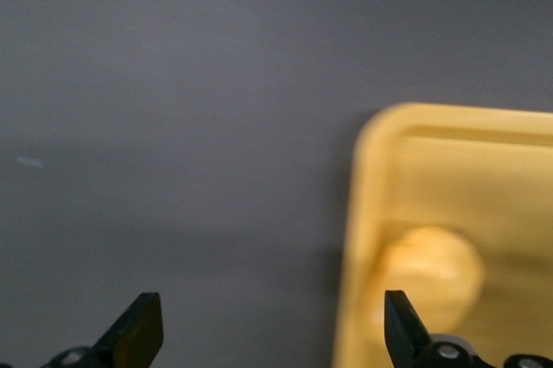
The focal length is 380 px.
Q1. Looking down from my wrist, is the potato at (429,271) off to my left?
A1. no

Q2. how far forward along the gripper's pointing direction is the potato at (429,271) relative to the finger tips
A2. 9 centimeters

